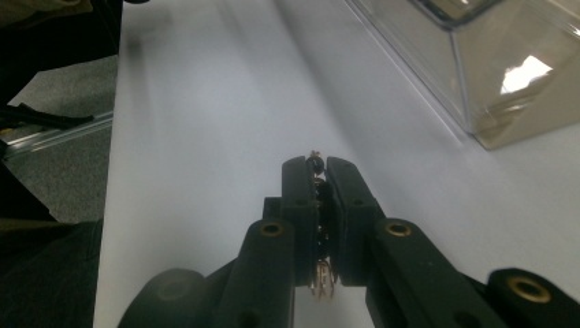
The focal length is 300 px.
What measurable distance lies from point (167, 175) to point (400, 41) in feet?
0.59

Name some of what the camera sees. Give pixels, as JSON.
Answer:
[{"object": "small beaded chain", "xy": [318, 164]}]

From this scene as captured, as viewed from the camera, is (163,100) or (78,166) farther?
(78,166)

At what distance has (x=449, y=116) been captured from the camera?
168 mm

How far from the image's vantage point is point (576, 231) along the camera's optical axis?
12.5 centimetres

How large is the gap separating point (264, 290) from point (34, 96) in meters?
1.81

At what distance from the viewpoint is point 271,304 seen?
0.158 feet

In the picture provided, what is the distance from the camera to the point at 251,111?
0.626 ft

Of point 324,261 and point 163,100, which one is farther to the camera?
point 163,100

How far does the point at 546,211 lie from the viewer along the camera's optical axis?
0.13m

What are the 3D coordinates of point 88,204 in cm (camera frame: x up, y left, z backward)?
(-13.7, 67.7, -99.4)

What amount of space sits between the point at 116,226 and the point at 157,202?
0.076ft

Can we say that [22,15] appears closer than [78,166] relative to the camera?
Yes

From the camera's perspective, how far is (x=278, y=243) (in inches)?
2.45

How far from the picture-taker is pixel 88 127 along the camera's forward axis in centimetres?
120.7

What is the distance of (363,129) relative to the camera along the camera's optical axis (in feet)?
0.56

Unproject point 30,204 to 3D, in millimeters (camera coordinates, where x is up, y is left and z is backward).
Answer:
(-51, 325, -370)

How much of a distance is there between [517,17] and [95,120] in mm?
1431
